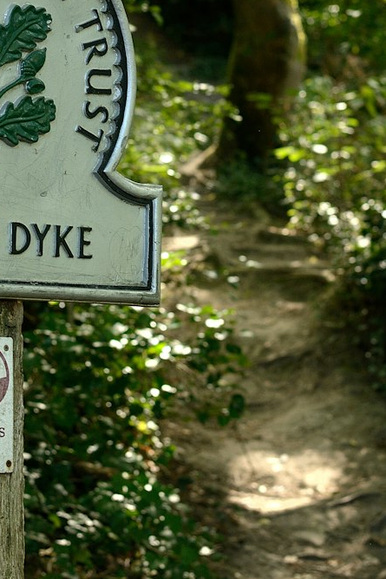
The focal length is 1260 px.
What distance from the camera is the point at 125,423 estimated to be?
6563 mm

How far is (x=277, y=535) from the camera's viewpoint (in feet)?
25.5

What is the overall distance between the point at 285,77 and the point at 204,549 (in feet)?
28.9

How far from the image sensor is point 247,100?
48.4 ft

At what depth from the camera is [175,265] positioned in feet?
22.3

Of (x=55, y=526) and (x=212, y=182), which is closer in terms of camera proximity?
(x=55, y=526)

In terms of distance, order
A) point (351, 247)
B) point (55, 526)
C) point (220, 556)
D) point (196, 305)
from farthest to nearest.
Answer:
point (351, 247) > point (196, 305) > point (220, 556) > point (55, 526)

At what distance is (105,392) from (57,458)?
1.37 feet

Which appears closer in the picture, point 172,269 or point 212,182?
point 172,269

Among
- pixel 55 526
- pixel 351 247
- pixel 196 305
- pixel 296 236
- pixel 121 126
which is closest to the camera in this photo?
pixel 121 126

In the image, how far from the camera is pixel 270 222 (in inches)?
529

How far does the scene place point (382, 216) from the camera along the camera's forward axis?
972cm

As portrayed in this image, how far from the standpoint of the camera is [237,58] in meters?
14.5

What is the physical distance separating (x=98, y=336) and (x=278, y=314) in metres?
5.04

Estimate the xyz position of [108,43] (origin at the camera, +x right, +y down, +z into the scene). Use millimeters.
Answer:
(-195, -571, 2885)

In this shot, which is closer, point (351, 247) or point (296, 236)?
point (351, 247)

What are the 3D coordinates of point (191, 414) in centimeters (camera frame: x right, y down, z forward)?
(-2, 90, 921)

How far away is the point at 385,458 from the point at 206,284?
3.13 m

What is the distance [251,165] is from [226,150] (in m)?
0.42

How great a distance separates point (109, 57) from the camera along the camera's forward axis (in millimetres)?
2891

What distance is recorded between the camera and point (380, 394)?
9534mm

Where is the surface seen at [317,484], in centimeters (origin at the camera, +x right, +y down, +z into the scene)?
(82, 129, 851)

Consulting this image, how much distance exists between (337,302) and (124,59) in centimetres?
769
